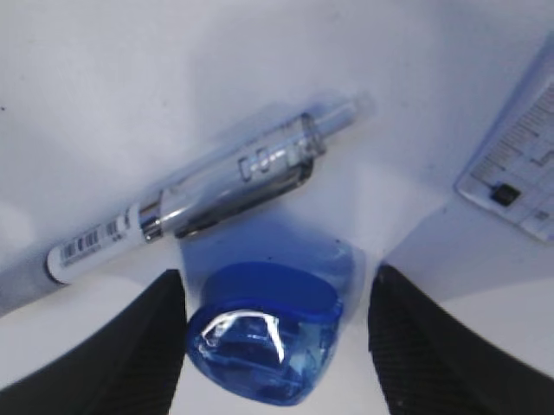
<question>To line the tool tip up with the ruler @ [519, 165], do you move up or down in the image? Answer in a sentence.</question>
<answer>To face the ruler @ [519, 165] head-on, the arm should shift in its camera frame up.</answer>
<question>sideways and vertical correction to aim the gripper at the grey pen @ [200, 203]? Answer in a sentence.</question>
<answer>The horizontal and vertical correction to target the grey pen @ [200, 203] is 18 mm left and 27 mm up.</answer>
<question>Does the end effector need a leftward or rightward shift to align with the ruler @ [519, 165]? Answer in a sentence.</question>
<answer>Compared with the jaws, the ruler @ [519, 165] is off to the right.</answer>
